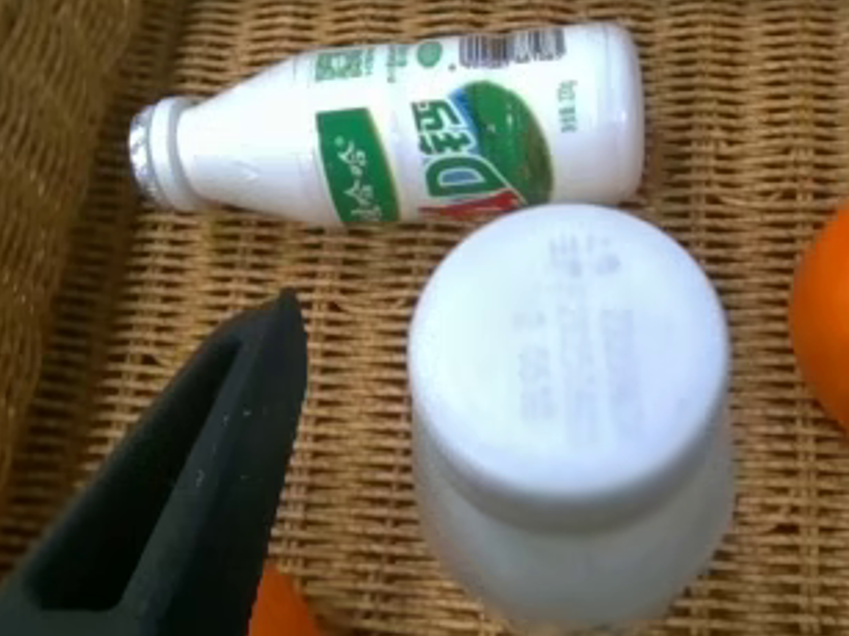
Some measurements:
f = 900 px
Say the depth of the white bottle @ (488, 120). 25 cm
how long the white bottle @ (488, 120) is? 15 cm
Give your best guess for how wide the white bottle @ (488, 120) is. 5 cm
